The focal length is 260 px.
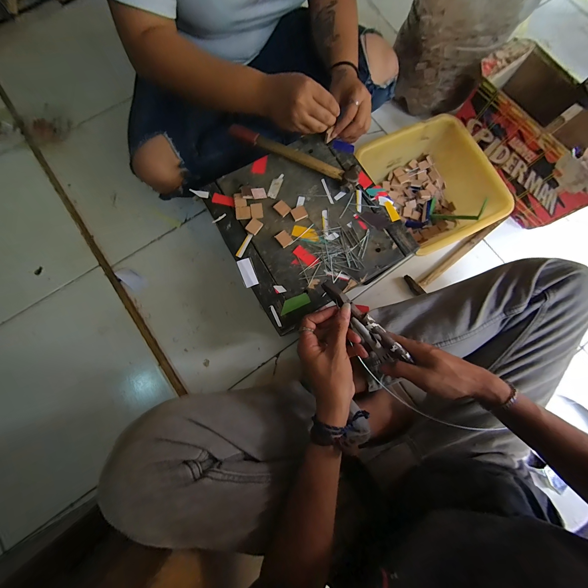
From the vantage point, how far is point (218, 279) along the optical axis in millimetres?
613

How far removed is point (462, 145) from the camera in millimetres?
575

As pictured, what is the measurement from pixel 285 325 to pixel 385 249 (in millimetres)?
205

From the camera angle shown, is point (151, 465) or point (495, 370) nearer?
point (151, 465)

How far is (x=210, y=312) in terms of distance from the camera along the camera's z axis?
23.26 inches

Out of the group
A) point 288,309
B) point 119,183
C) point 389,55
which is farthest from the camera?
point 119,183

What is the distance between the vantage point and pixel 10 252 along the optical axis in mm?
572

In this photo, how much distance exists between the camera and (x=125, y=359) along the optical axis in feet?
1.811

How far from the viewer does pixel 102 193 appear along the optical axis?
622 millimetres

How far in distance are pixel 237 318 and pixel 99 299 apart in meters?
0.303

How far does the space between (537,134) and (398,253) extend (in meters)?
0.425

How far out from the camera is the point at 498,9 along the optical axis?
0.462m

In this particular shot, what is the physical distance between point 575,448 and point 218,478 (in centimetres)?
40.7

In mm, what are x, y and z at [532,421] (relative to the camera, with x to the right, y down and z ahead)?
(287, 153, 308)

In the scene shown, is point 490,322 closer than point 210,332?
Yes

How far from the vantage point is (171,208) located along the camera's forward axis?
2.082ft

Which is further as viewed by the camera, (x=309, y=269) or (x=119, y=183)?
(x=119, y=183)

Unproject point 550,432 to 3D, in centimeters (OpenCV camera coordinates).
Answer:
(30.2, 16.3, 30.2)

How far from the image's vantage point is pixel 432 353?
34.4 centimetres

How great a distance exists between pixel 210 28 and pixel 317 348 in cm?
56.8

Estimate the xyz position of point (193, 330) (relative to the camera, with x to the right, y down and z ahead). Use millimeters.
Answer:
(-228, 82, 580)

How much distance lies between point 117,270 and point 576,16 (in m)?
1.478

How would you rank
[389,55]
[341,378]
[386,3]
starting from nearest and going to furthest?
[341,378] → [389,55] → [386,3]
